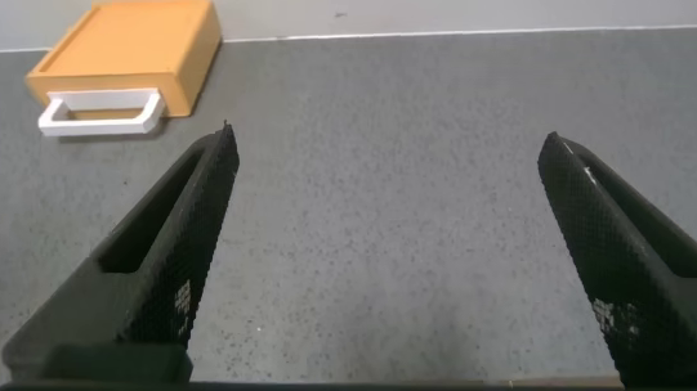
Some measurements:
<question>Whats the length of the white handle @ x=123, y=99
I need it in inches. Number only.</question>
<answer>6.0</answer>
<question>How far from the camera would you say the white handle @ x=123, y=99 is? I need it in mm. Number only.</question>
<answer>554</answer>
